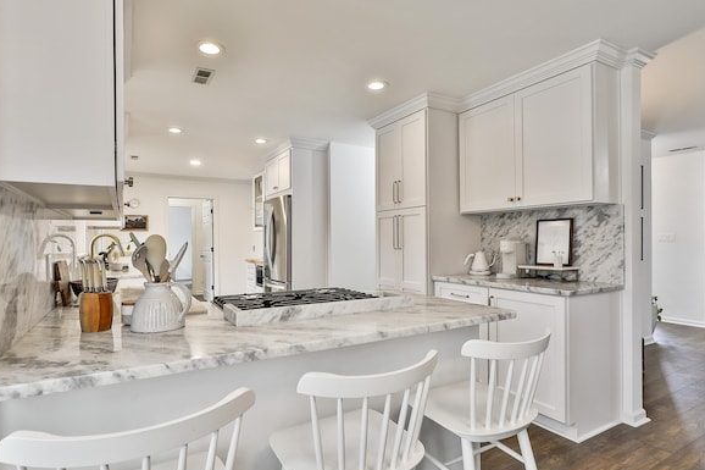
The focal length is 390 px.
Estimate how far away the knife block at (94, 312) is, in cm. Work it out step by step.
Opposite edges: (96, 292), (96, 332)
Physical size ≈ 12.8 cm
Size in the image = 332 − 292 = 40 px
Distance from the camera = focal length × physical size ÷ size in the image = 390 × 12.8 ÷ 40 = 124.8 cm
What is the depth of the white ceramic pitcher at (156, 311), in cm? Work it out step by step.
Opposite edges: (133, 308), (189, 308)
Physical size ≈ 18.2 cm
Size in the image = 189 − 133 = 56 px
Distance from the camera = focal length × physical size ÷ size in the image = 390 × 18.2 ÷ 56 = 126.8 cm
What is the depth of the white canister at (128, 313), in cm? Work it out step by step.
Opposite edges: (128, 300), (125, 326)
Physical size ≈ 8.8 cm
Size in the image = √((128 − 125)² + (326 − 300)²) = 26 px
Distance from the camera = focal length × physical size ÷ size in the image = 390 × 8.8 ÷ 26 = 132.0 cm
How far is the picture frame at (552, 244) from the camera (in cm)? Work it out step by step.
Opposite edges: (553, 218), (553, 264)
Physical size ≈ 33.5 cm
Size in the image = 264 − 218 = 46 px
Distance from the camera = focal length × physical size ÷ size in the image = 390 × 33.5 ÷ 46 = 284.0 cm
